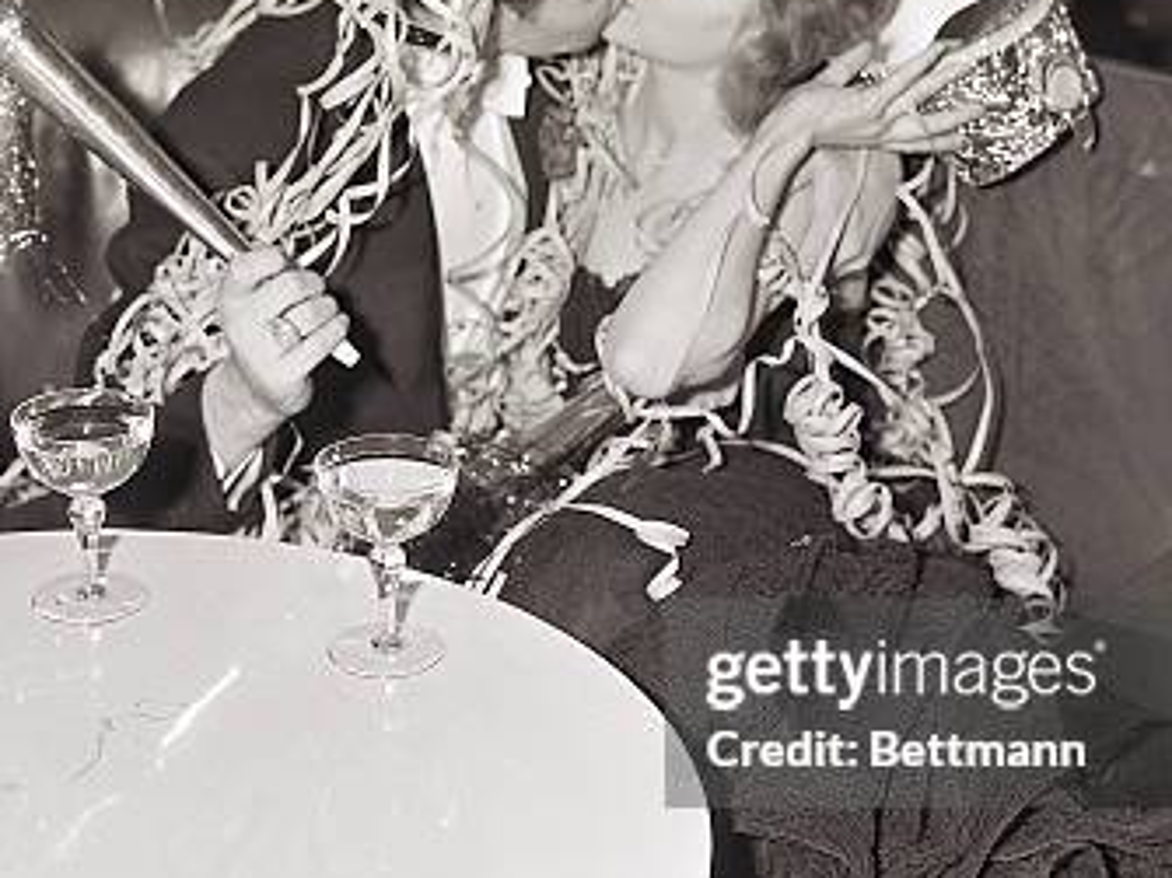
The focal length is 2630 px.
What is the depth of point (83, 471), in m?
1.693
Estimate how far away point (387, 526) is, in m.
1.649
